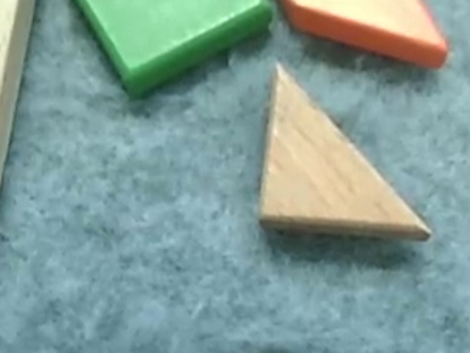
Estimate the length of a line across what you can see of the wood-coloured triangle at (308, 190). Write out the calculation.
Physical size ≈ 2.4 cm
Edges: (269, 226), (355, 148)
Size in the image = √((355 - 269)² + (226 - 148)²) = 116 px
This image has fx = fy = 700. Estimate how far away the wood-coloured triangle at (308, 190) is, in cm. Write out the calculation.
Distance = focal length × physical size / size in the image = 700 × 2.4 / 116 = 14.5 cm
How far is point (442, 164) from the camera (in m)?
0.154
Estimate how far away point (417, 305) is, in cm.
14.8
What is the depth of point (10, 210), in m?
0.153
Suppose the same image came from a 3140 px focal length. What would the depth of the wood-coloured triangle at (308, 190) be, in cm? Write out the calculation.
Distance = focal length × physical size / size in the image = 3140 × 2.4 / 116 = 65.0 cm
